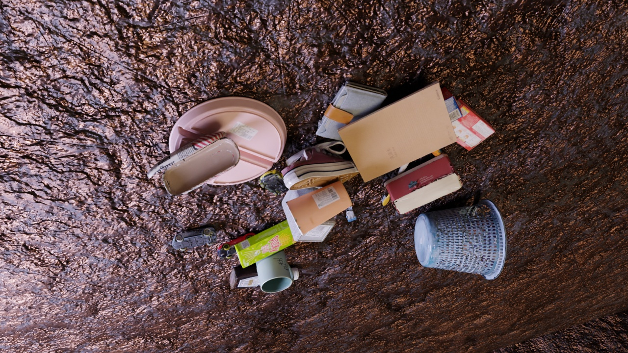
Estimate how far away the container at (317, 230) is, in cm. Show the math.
Endpoints: (309, 187), (309, 242)
Real size ≈ 12.6 cm
Size in pixels = 242 - 187 = 55 px
Focal length ≈ 450 px
Distance from the camera = focal length * real size / size in pixels = 450 * 12.6 / 55 = 103.1 cm
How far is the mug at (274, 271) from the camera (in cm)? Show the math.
Endpoints: (267, 257), (281, 291)
Real size ≈ 9.8 cm
Size in pixels = sqrt((281 - 267)^2 + (291 - 257)^2) = 37 px
Distance from the camera = focal length * real size / size in pixels = 450 * 9.8 / 37 = 119.2 cm
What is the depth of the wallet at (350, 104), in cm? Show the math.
Endpoints: (367, 85), (331, 139)
Real size ≈ 12.8 cm
Size in pixels = sqrt((367 - 331)^2 + (139 - 85)^2) = 65 px
Distance from the camera = focal length * real size / size in pixels = 450 * 12.8 / 65 = 88.6 cm
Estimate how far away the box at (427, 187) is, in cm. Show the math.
Endpoints: (390, 200), (454, 169)
Real size ≈ 17.1 cm
Size in pixels = sqrt((454 - 390)^2 + (200 - 169)^2) = 71 px
Distance from the camera = focal length * real size / size in pixels = 450 * 17.1 / 71 = 108.4 cm
